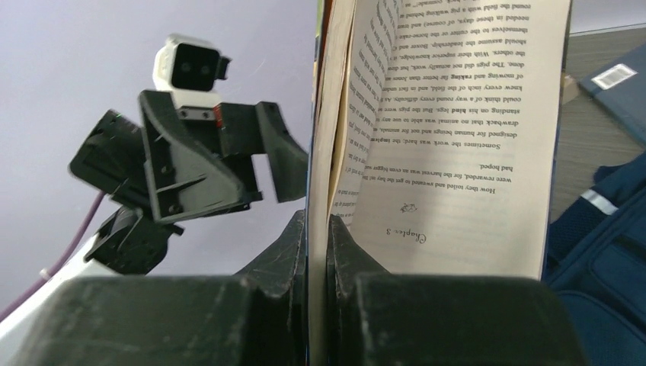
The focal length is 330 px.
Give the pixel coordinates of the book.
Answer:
(449,130)

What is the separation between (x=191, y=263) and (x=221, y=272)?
77mm

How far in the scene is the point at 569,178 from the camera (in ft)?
1.423

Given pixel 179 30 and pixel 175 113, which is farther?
pixel 179 30

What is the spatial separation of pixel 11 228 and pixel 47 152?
146 mm

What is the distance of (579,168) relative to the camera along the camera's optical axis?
0.432m

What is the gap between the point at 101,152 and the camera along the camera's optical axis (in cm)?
30.0

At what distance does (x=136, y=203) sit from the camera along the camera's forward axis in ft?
1.074

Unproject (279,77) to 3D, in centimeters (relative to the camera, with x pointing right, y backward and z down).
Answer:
(-10.0, -73.0, -23.7)

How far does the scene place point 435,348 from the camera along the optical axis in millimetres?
30

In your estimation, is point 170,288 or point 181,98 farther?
point 181,98

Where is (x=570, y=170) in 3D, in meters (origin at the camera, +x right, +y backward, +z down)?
(0.330, -0.438, -0.018)

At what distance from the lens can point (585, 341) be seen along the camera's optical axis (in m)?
0.270

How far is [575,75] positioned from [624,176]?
0.892ft

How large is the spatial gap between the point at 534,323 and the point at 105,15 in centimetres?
72.1

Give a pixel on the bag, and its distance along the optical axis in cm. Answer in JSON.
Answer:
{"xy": [609, 252], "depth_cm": 28.8}

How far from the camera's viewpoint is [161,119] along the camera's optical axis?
0.771 feet

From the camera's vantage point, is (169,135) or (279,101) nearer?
(169,135)

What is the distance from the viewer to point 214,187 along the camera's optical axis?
0.216 m
